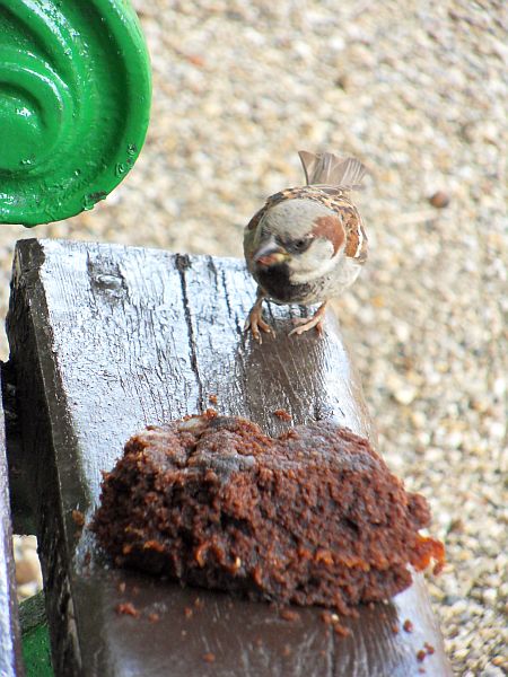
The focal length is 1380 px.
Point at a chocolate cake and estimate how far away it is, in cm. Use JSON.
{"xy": [264, 513], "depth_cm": 37.4}
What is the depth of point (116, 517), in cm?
37.8
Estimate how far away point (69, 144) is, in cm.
42.8
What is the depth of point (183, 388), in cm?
43.0
